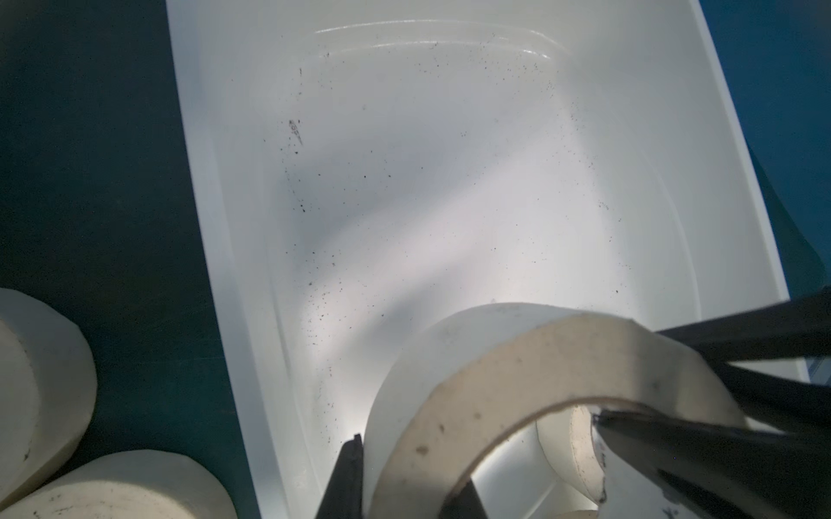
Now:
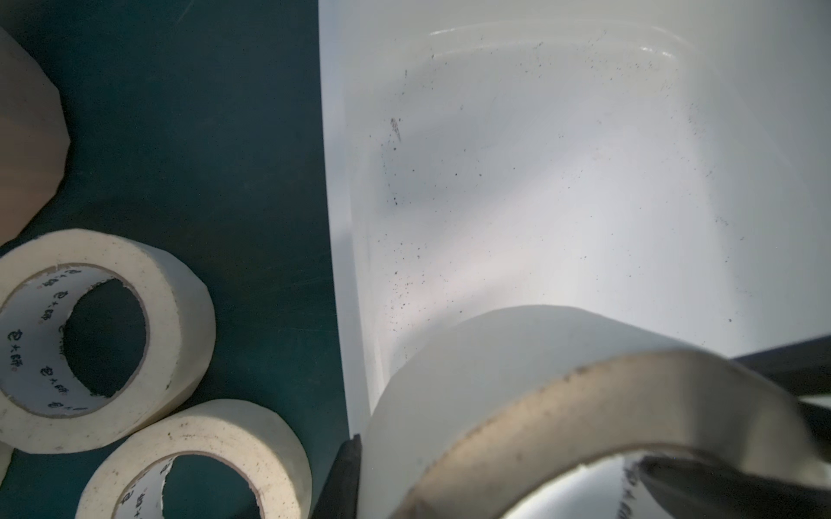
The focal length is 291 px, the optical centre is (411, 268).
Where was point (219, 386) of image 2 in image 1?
[108, 439]
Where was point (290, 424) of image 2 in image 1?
[203, 464]
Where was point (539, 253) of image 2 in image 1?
[454, 248]
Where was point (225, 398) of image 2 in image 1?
[116, 451]
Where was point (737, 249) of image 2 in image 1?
[617, 228]
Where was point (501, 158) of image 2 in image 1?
[409, 158]
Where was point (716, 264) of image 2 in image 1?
[603, 242]
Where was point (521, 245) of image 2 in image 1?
[436, 242]
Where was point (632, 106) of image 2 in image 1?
[525, 105]
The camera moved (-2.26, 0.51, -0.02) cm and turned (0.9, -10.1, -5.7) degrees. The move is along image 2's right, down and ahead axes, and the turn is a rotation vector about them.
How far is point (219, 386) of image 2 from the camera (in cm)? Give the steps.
Same point in image 1: (108, 439)
Lens distortion: small, but non-square pixels can throw off triangulation
Estimated depth ≈ 19.4 cm
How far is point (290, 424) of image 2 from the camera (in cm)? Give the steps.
Same point in image 1: (203, 464)
Lens distortion: small, but non-square pixels can throw off triangulation
Estimated depth ≈ 19.6 cm
